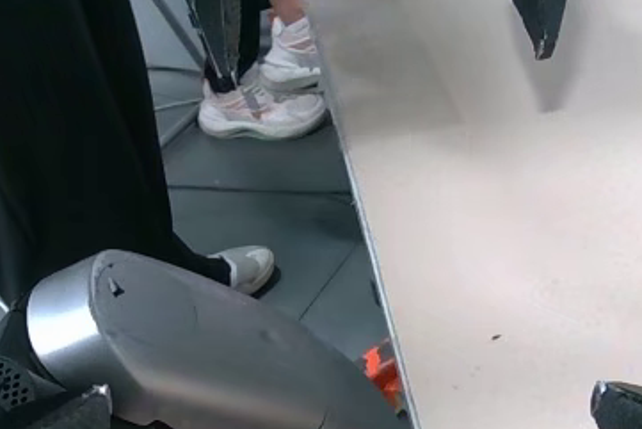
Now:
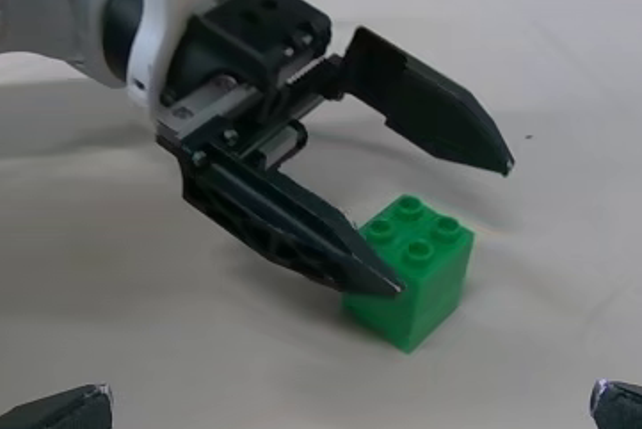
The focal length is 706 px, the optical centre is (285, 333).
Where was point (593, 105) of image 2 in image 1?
out of view
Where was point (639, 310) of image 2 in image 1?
out of view
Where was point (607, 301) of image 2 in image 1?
out of view
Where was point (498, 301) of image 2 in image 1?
out of view
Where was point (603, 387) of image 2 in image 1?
on the gripper
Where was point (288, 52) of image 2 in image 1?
out of view
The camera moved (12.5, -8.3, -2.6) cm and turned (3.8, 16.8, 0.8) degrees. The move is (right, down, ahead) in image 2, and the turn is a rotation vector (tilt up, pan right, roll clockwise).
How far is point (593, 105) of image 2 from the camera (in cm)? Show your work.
In image 1: out of view, so can't triangulate
Estimated depth ~ 33.8 cm
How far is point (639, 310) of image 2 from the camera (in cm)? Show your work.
In image 1: out of view, so can't triangulate
Estimated depth ~ 25.3 cm
